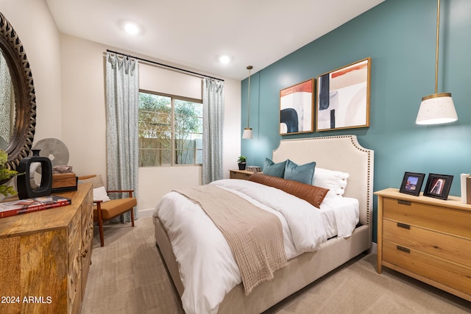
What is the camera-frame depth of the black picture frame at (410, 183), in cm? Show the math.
Opposite edges: (415, 172), (409, 194)
Real span across the line of sight ~ 22.4 cm
Apparent span = sqrt((415 - 409)**2 + (194 - 172)**2) = 23 px
Focal length ~ 190 px
Depth = focal length * real span / apparent span = 190 * 22.4 / 23 = 185.0 cm
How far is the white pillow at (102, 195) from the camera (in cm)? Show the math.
Opposite edges: (93, 199), (110, 199)
Real span across the line of sight ~ 24.7 cm
Apparent span = 110 - 93 = 17 px
Depth = focal length * real span / apparent span = 190 * 24.7 / 17 = 276.1 cm
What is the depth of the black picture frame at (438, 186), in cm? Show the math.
Opposite edges: (441, 174), (435, 198)
Real span across the line of sight ~ 22.0 cm
Apparent span = sqrt((441 - 435)**2 + (198 - 174)**2) = 25 px
Depth = focal length * real span / apparent span = 190 * 22.0 / 25 = 167.2 cm
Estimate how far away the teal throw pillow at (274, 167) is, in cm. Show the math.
Opposite edges: (263, 165), (285, 169)
Real span across the line of sight ~ 31.4 cm
Apparent span = sqrt((285 - 263)**2 + (169 - 165)**2) = 22 px
Depth = focal length * real span / apparent span = 190 * 31.4 / 22 = 271.2 cm
